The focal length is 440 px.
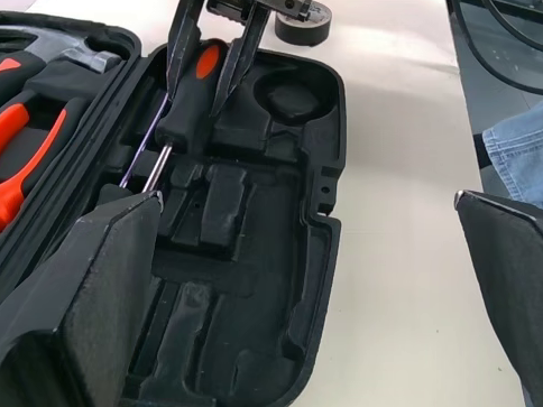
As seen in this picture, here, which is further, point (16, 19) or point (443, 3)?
point (443, 3)

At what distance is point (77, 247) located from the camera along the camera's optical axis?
0.070 metres

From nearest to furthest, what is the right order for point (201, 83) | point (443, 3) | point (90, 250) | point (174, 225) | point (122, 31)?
point (90, 250)
point (174, 225)
point (201, 83)
point (122, 31)
point (443, 3)

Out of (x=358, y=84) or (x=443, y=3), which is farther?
(x=443, y=3)

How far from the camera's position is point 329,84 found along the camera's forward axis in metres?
0.311

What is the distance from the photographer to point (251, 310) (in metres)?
0.218

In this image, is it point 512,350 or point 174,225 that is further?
point 174,225

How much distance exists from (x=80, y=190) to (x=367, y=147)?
0.613ft

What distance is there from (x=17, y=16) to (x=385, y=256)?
0.315 metres

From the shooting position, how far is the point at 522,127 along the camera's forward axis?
81.4 centimetres

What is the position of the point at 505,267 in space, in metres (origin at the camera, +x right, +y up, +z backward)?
(0.043, -0.012, -0.082)

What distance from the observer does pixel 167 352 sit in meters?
0.189

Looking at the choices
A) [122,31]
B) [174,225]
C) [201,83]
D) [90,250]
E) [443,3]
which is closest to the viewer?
[90,250]

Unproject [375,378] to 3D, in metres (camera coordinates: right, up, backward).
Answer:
(0.049, -0.083, -0.212)

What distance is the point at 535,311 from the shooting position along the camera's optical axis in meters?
0.074

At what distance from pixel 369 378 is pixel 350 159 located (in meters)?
0.143

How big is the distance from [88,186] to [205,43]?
120 millimetres

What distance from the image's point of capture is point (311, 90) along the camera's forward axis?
31.7cm

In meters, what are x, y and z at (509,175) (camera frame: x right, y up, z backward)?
(0.463, 0.054, -0.853)

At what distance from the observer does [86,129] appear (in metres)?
0.256

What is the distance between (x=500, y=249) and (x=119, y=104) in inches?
9.52

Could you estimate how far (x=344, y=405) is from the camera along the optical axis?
0.667 feet

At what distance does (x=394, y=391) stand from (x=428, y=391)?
0.016m
